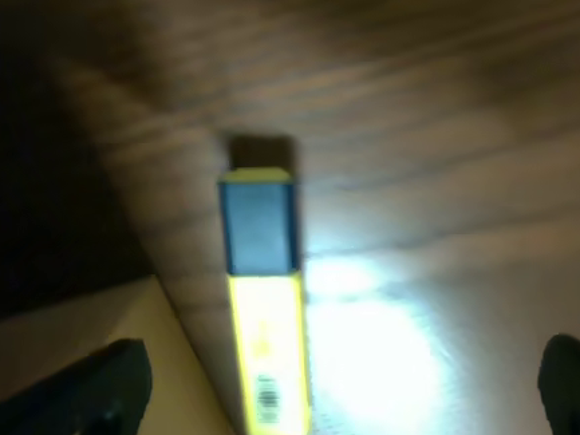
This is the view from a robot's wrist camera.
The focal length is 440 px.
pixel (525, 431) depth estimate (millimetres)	180
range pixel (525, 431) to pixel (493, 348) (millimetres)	48
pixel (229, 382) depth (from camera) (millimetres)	183
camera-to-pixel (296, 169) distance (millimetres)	149
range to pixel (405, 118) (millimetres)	139
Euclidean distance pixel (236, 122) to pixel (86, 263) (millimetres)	78
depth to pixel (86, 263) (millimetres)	169
